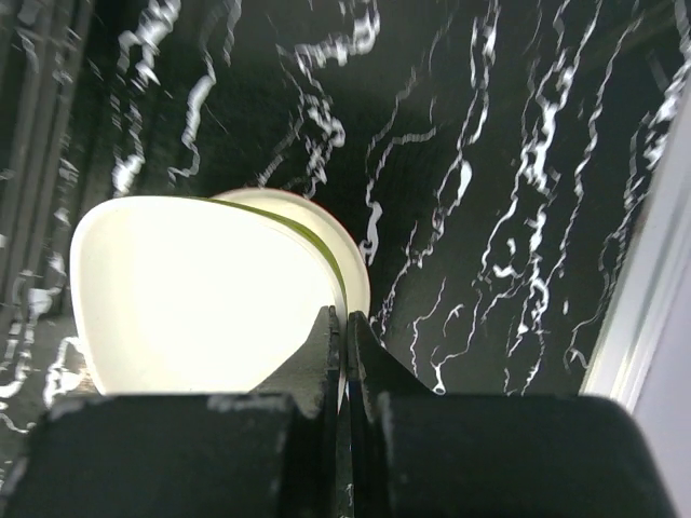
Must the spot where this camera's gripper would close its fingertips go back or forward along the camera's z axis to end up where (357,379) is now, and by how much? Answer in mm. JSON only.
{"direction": "back", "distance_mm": 63}

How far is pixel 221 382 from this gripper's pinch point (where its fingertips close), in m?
0.064

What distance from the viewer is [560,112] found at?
0.317 meters

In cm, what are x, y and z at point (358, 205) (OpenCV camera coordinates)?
(0.7, -4.3, 31.2)

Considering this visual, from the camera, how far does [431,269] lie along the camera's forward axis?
12.73 inches

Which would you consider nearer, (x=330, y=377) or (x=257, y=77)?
(x=330, y=377)

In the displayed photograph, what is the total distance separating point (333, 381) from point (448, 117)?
271mm

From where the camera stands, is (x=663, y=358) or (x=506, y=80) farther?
(x=663, y=358)

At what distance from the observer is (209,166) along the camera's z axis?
0.976 feet

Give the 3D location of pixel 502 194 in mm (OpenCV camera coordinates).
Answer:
(116, -52, 321)

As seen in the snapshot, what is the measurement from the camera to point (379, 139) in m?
0.307

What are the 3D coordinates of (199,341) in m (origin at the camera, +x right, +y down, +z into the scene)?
(-0.061, 0.032, 0.172)

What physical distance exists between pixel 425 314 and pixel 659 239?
7.97 inches

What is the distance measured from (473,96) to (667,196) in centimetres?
18.1

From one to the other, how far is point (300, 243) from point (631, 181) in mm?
311

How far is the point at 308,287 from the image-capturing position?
154 mm

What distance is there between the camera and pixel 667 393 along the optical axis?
361 millimetres

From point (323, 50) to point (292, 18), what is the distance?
0.029 m

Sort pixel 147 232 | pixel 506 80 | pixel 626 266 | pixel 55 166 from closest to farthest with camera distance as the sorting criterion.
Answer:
pixel 147 232 → pixel 55 166 → pixel 506 80 → pixel 626 266

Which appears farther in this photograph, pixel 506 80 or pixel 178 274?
pixel 506 80

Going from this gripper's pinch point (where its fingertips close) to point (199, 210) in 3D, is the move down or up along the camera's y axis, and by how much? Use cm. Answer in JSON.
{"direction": "up", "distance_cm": 3.7}

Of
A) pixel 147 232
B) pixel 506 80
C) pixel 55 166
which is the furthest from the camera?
pixel 506 80

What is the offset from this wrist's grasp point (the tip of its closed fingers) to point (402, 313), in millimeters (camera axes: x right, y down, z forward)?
(42, 19, 177)

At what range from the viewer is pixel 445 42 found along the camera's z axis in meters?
0.302

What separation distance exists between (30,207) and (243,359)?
0.739 feet

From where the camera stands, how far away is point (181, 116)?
0.955ft

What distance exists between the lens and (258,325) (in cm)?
16.7
